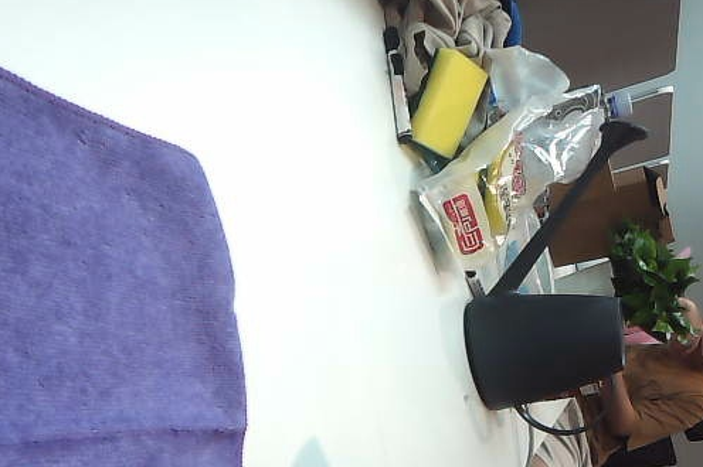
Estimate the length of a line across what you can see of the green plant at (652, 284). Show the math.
Physical size: about 18.8 cm
Opposite edges: (649, 330), (656, 240)
Size in the image = sqrt((656 - 649)^2 + (330 - 240)^2) = 90 px
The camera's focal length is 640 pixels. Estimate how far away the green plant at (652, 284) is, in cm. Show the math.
Depth = focal length * physical size / size in the image = 640 * 18.8 / 90 = 133.7 cm
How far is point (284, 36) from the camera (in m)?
0.52
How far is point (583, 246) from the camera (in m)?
1.45
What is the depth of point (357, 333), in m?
0.53
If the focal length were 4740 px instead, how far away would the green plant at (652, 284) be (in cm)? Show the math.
Depth = focal length * physical size / size in the image = 4740 * 18.8 / 90 = 990.1 cm
